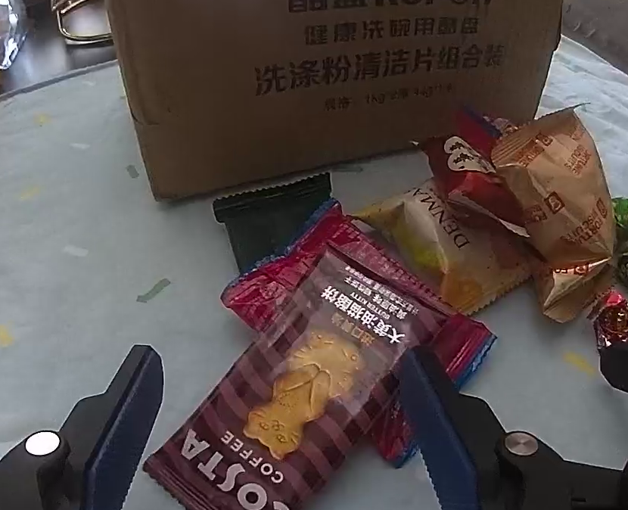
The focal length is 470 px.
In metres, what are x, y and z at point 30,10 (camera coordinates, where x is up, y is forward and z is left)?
(0.326, 0.476, 0.376)

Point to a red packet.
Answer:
(438, 348)

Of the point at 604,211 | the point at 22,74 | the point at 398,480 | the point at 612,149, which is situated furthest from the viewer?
the point at 22,74

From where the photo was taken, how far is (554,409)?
0.139 metres

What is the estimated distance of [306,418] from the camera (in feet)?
0.395

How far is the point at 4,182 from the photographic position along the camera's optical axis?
0.227m

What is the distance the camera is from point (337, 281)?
0.454ft

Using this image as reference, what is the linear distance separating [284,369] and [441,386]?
0.047 m

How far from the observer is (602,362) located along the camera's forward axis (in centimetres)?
13.7

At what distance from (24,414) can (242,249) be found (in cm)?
10.4

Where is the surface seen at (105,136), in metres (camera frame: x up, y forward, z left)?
(0.071, 0.256, 0.126)

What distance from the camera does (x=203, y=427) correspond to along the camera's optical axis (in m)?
0.123

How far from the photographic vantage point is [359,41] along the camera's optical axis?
183 mm

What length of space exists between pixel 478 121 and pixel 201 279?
14.2 centimetres

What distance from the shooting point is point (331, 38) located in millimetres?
177

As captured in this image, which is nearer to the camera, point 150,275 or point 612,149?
point 150,275

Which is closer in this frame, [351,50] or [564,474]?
[564,474]

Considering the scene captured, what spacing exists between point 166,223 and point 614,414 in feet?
0.659
